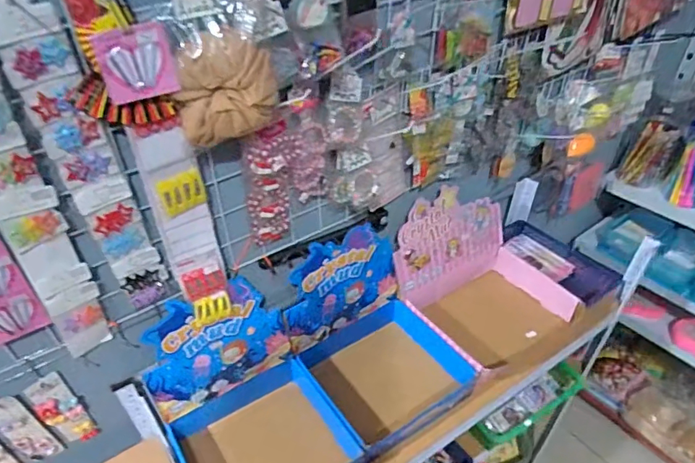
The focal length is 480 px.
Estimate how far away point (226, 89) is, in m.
0.524
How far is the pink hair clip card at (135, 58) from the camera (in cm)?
50.2
